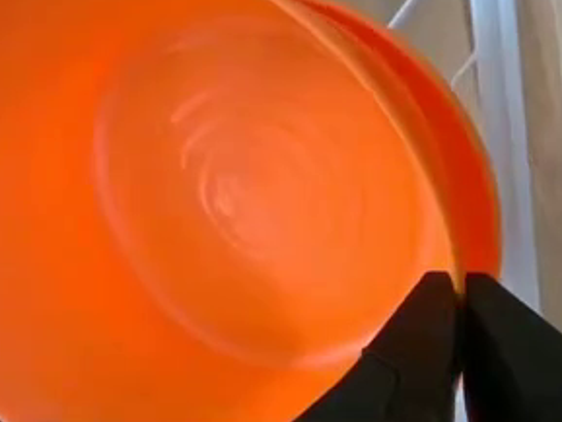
> How far into the scene is the orange bowls at (174, 174), counting from the camera? Report lengths in m. No need to be exact. Use a full sentence.
The camera sees the orange bowls at (174, 174) at a depth of 0.16 m.
> Need depth of the spot at pixel (37, 84) from the camera. Report lengths in m. No need to be exact. Use a full sentence.
From the lens, the spot at pixel (37, 84) is about 0.15 m away.
> Is the spot at pixel (45, 275) less than 0.09 m away from where the picture was taken?
no
> depth check: the spot at pixel (541, 300) beyond the spot at pixel (28, 164)?
yes
